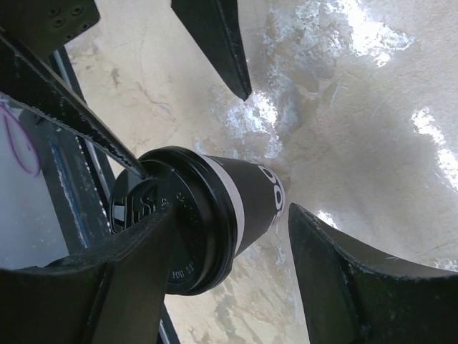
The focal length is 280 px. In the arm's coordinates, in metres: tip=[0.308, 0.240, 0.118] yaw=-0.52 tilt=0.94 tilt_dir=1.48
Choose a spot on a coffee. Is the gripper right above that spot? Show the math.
Coffee: pixel (247, 201)
Spot straight below the gripper: (232, 210)
Error right in the image ~ -0.004 m
Error up in the image ~ 0.000 m
Image right, in the arm's axes = (cos(yaw), sin(yaw)) = (cos(-0.52), sin(-0.52)) = (0.868, -0.497)
Image up, in the arm's axes = (-sin(yaw), cos(yaw)) = (0.497, 0.868)
Move = error right * image right + error up * image up = -0.004 * (0.868, -0.497) + 0.000 * (0.497, 0.868) = (-0.003, 0.002) m
New position = tip + move = (0.308, 0.240) + (-0.003, 0.002) = (0.305, 0.242) m
Length of the move = sqrt((-0.003)**2 + 0.002**2) = 0.004 m
Lined up (within 0.02 m)? 0.004 < 0.02, so yes
